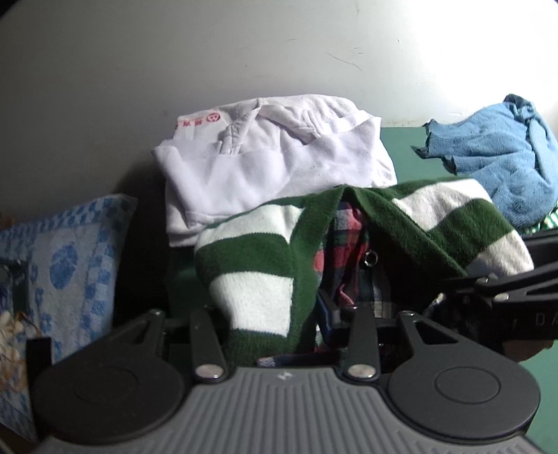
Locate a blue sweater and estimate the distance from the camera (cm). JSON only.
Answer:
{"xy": [502, 153], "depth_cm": 31.3}

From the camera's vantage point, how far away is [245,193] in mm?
230

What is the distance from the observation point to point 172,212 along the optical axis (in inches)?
9.07

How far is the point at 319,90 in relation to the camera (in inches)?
14.32

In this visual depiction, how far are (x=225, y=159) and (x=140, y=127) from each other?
237 millimetres

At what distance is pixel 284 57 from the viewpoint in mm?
317

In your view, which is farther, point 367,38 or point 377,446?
point 367,38

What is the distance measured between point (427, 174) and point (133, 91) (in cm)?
47.5

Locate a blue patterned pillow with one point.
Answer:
[62,258]

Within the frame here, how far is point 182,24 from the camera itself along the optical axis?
24.4 cm

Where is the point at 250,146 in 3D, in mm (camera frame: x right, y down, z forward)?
(-37, -89, 252)

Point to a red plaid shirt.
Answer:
(349, 244)

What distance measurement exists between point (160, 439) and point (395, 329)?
0.08 meters

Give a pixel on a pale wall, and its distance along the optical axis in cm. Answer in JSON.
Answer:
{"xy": [243, 52], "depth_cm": 30.1}

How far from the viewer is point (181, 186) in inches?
8.61

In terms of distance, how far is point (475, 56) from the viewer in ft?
1.01

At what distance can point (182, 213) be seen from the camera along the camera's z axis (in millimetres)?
230

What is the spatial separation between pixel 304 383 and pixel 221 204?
0.18 meters

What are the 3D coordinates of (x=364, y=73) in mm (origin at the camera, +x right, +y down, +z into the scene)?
(124, -259, 349)

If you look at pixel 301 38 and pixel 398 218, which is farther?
pixel 301 38

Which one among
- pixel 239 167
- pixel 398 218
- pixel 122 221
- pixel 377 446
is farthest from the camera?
pixel 122 221
